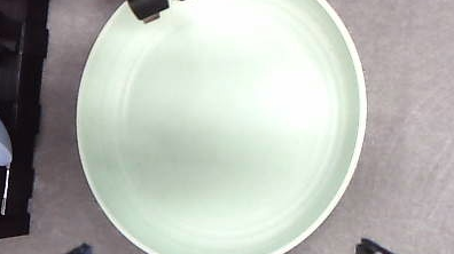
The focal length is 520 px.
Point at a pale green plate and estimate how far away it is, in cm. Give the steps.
Position in the image: (222, 108)
Endpoints: (93, 190), (352, 46)
Apparent size = √((352 − 93)² + (190 − 46)²) = 296 px
Actual size ≈ 20.0 cm
Distance from the camera = focal length × actual size / apparent size = 520 × 20.0 / 296 = 35.1 cm
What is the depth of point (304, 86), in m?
0.332
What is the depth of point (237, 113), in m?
0.350
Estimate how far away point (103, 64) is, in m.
0.370
